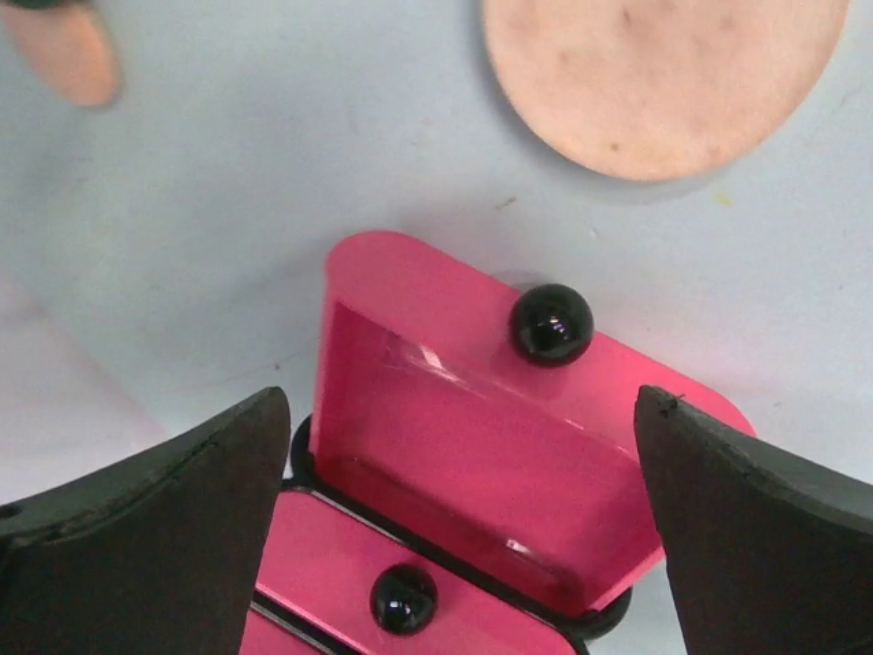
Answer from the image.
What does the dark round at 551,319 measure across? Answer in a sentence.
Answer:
I'd put it at 28 mm.
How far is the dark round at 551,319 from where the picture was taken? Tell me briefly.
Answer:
Roughly 200 mm from the viewpoint.
